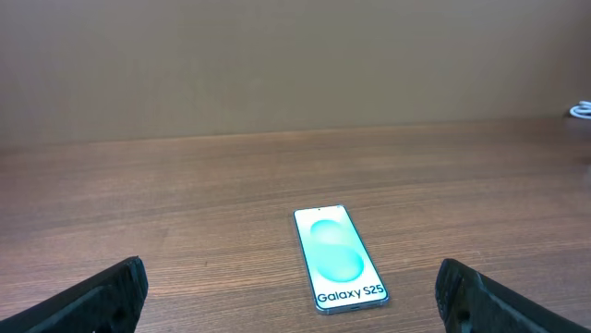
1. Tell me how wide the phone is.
Approximately 6.9 cm.
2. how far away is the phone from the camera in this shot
29.0 cm or so.
